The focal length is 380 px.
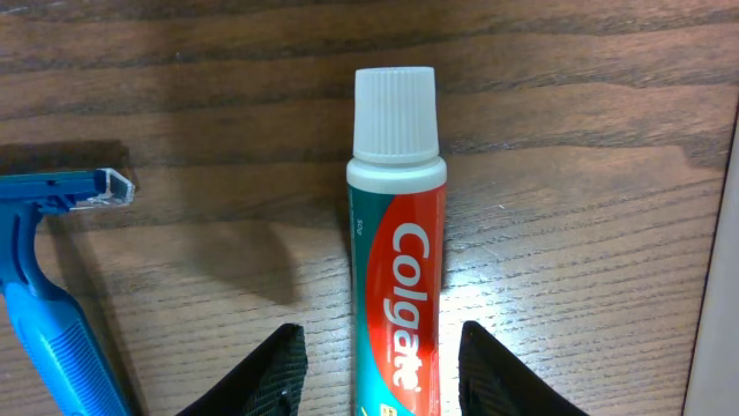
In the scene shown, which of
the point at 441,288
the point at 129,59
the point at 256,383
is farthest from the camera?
the point at 441,288

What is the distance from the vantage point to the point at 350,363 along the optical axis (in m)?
0.12

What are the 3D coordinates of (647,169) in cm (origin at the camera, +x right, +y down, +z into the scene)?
(7.2, -1.0, 9.8)

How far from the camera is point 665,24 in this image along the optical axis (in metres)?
0.09

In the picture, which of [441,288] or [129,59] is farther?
[441,288]

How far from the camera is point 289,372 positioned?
0.266 ft

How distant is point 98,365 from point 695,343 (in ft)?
0.58

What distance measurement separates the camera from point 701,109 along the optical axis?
0.305 ft

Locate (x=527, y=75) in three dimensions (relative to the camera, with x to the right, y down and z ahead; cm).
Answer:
(3.7, -3.2, 8.9)

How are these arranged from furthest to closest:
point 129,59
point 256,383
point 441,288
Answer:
point 441,288
point 129,59
point 256,383

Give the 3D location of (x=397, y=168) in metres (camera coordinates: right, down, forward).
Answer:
(0.005, -0.008, 0.074)

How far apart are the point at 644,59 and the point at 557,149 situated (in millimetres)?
28

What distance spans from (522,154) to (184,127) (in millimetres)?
83

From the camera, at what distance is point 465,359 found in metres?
0.09

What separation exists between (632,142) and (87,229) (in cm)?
14.2

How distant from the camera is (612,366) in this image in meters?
0.12

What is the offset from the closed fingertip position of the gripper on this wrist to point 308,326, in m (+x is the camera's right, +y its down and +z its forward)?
(-0.018, 0.001, 0.014)

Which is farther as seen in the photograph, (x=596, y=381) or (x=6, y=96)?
(x=596, y=381)

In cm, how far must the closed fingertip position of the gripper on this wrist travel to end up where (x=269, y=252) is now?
3.5

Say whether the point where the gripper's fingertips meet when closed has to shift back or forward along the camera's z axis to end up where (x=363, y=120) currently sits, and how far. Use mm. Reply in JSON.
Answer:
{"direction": "back", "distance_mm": 20}

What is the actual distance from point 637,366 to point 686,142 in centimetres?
7.3

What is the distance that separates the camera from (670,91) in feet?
0.30

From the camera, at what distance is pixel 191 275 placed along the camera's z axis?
4.02 inches

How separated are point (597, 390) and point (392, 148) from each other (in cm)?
11.2

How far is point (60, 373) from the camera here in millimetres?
90

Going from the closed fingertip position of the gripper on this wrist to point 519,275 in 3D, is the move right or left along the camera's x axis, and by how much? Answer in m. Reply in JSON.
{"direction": "right", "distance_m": 0.043}

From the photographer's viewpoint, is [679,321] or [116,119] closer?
[116,119]
